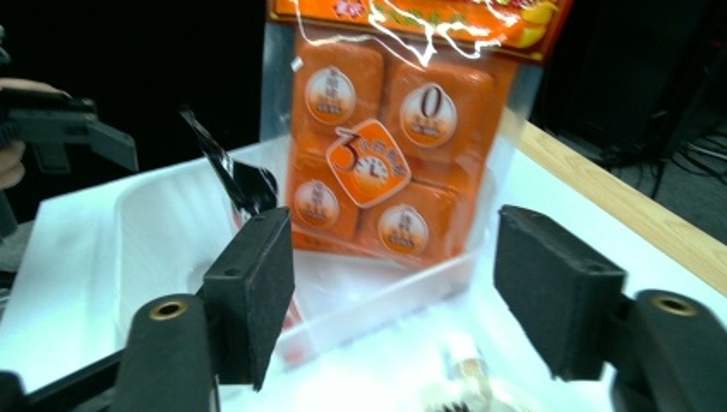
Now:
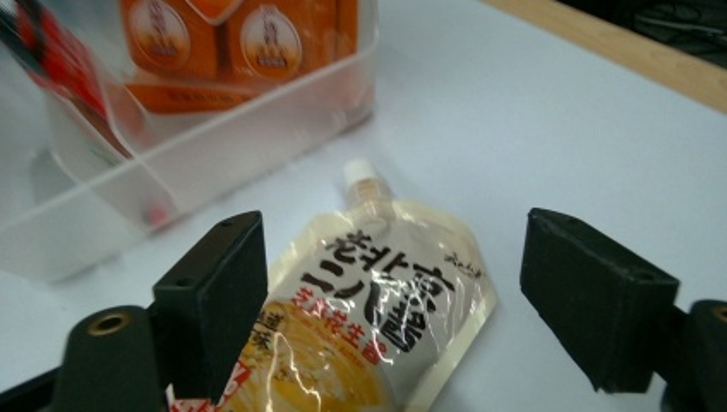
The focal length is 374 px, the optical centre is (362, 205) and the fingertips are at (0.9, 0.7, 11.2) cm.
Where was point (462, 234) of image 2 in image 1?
out of view
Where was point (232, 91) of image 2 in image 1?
[358, 249]
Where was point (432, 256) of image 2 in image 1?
out of view
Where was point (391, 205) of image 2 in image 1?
[489, 383]
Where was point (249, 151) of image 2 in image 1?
[375, 313]
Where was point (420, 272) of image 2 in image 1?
out of view
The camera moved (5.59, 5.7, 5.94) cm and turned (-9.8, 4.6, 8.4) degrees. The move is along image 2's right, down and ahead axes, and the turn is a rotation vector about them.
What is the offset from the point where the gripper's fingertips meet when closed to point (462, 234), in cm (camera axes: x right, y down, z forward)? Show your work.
Match in image 1: out of view, so can't triangulate
Estimated depth ≈ 17.3 cm
Right of the camera = (x - centre x) × depth / focal length = (462 - 362) × 17.3 / 374 = 4.6 cm
Down from the camera = (y - centre y) × depth / focal length = (234 - 205) × 17.3 / 374 = 1.3 cm
Offset = (right, down, depth) - fingertips = (4.6, 1.3, 17.3) - (0.9, 0.7, 11.2) = (3.7, 0.6, 6.1) cm
Between the fingers? no
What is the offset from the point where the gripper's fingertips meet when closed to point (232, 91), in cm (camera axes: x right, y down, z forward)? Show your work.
Match in image 1: (358, 249)
Lens distortion: small
Without the rotation = (358, 249) rotated by (9.8, -4.6, -8.4) degrees = (330, 187)
Disparity in x = 330 - 232 = 98 px
Pixels from centre = 330 - 362 = -32 px
Depth = (focal length × move right - pixels from centre × move ahead) / disparity = (374 × 5.59 - (-32) × 5.94) / 98 = (2090.66 - (-190.08)) / 98 = 2280.74 / 98 = 23.3 cm
Right of the camera = (x - centre x) × depth / focal length = (232 - 362) × 23.3 / 374 = -8.1 cm
Down from the camera = (y - centre y) × depth / focal length = (91 - 205) × 23.3 / 374 = -7.1 cm
Offset = (right, down, depth) - fingertips = (-8.1, -7.1, 23.3) - (0.9, 0.7, 11.2) = (-9.0, -7.8, 12.1) cm
Between the fingers? no
